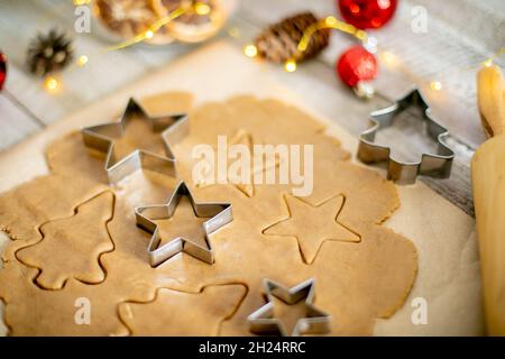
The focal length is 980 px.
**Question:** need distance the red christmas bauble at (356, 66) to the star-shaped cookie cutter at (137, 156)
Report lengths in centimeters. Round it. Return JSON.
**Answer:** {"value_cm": 19}

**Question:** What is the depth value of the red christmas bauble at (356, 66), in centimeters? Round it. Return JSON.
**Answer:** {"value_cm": 77}

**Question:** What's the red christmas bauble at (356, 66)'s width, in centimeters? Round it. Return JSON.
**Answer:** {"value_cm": 3}

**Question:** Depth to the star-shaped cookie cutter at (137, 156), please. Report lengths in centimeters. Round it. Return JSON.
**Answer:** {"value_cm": 73}

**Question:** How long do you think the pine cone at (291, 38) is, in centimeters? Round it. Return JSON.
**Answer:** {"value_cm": 6}

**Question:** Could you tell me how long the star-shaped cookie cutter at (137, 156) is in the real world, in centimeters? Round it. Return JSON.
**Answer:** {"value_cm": 8}

